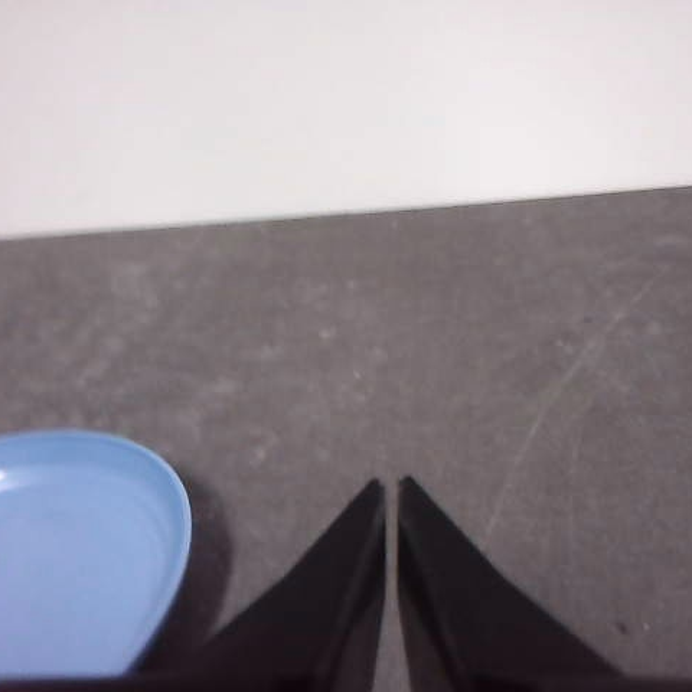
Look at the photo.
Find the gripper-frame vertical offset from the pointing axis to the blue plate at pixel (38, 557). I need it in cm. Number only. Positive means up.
-12.4
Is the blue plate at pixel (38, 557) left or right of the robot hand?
left
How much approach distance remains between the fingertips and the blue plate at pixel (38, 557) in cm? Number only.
13.6
